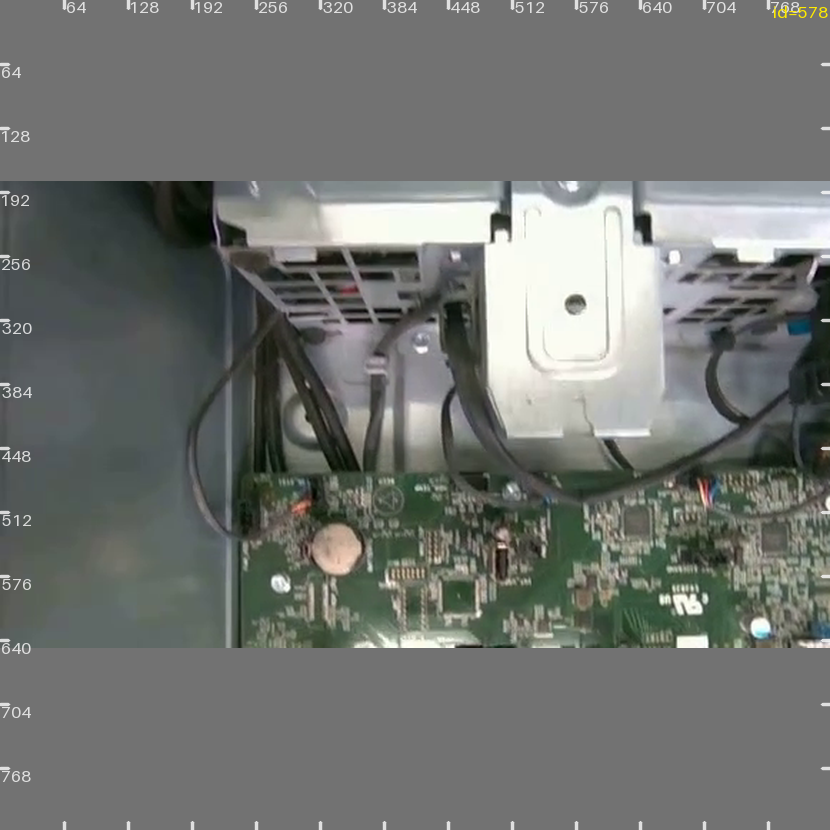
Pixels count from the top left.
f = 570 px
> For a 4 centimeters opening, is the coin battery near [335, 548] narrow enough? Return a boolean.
true
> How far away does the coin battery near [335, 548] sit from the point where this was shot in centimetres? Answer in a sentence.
As far as I can tell, the coin battery near [335, 548] is 22.4 centimeters from the camera.
